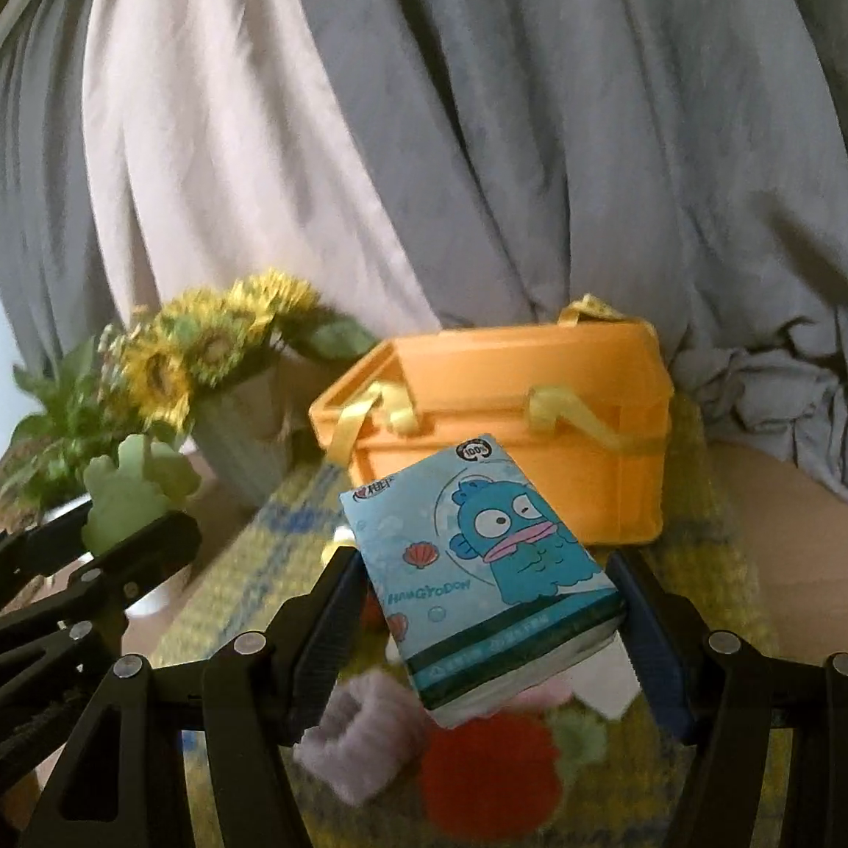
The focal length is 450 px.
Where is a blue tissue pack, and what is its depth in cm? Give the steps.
Pixel: (479, 559)
Edge pixels: (384, 616), (572, 534)
Span in pixels = √((572 - 384)² + (616 - 534)²) = 205 px
Real span ≈ 4.8 cm
Distance = focal length × real span / span in pixels = 450 × 4.8 / 205 = 10.5 cm
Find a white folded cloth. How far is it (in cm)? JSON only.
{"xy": [607, 684], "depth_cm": 25.0}
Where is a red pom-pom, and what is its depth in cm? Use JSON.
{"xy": [486, 772], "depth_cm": 16.5}
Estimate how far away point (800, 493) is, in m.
0.381
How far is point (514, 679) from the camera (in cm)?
8.7
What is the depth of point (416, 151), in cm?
39.2
